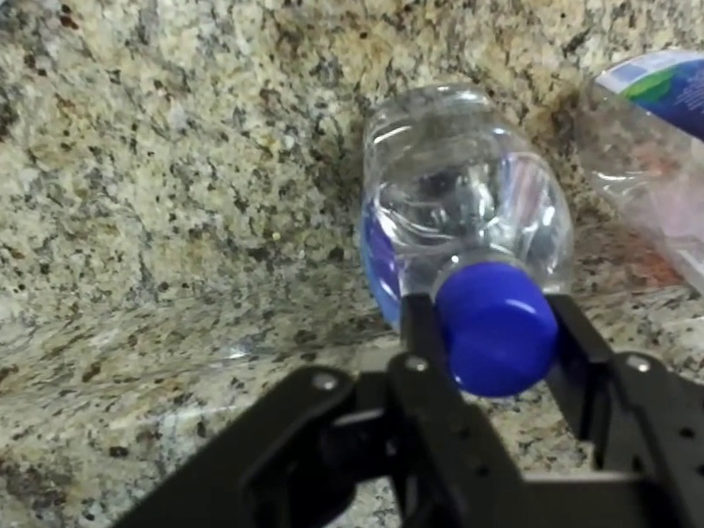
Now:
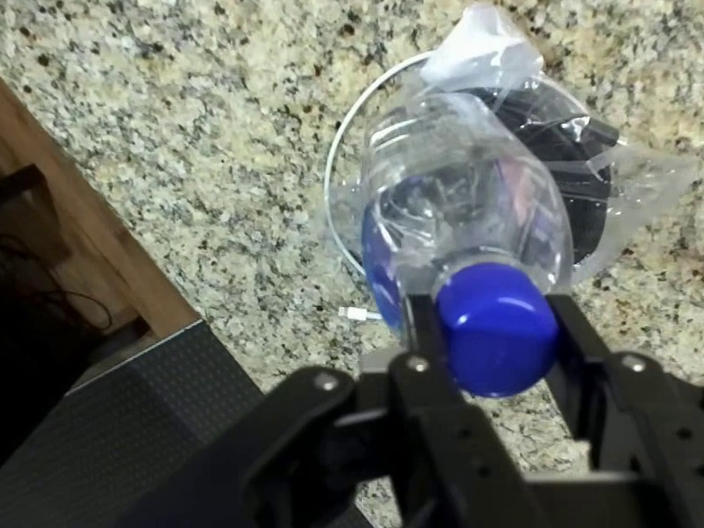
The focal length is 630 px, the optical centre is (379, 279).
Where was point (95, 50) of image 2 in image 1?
out of view
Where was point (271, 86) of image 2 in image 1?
out of view
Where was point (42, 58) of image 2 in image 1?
out of view
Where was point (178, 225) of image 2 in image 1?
out of view
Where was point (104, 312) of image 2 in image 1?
out of view
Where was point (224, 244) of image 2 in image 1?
out of view
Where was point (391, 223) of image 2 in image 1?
moved
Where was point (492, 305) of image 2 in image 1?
moved
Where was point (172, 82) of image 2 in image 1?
out of view
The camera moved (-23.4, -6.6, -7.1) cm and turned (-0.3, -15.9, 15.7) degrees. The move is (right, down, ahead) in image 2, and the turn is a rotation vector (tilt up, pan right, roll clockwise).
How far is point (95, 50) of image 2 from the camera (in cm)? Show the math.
Same point in image 1: out of view, so can't triangulate
Depth by eye ≈ 35.4 cm
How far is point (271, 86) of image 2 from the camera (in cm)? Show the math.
Same point in image 1: out of view, so can't triangulate
Depth by eye ≈ 35.0 cm
